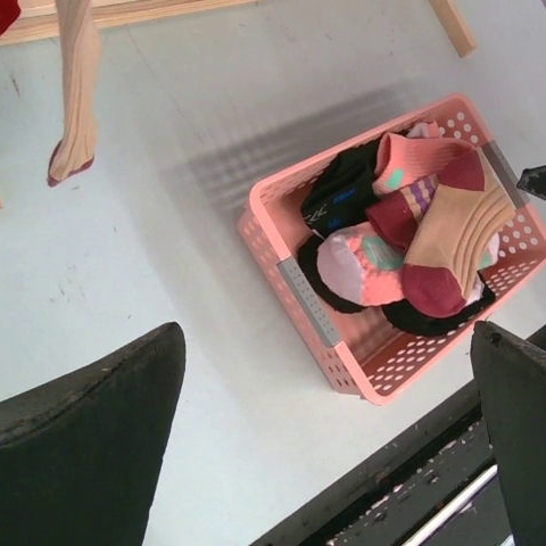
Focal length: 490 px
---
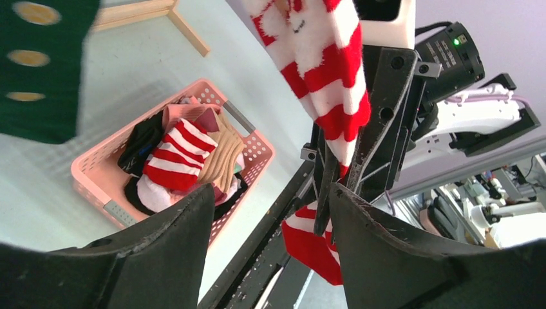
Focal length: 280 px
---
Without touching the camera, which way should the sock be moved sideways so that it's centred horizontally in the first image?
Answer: left
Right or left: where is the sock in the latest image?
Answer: left
